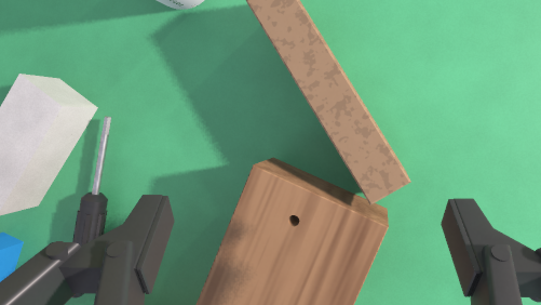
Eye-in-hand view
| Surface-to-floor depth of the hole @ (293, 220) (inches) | 0.4 in |
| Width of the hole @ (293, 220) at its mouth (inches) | 0.2 in |
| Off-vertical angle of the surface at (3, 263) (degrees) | 0 deg |
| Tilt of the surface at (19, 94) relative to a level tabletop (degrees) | 0 deg |
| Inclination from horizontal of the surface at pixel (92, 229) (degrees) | 51 deg |
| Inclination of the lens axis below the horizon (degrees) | 75 deg |
